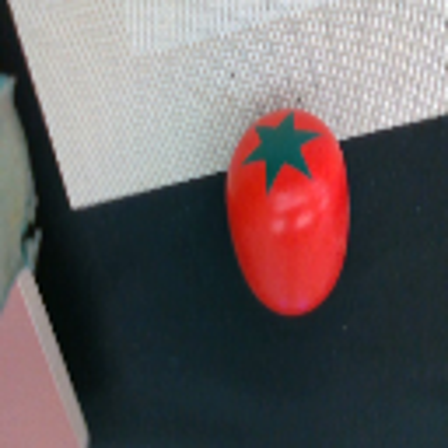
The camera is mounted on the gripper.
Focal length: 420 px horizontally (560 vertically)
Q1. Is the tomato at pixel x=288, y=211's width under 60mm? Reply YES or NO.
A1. YES.

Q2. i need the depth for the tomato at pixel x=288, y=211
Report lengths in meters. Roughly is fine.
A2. 0.16m.

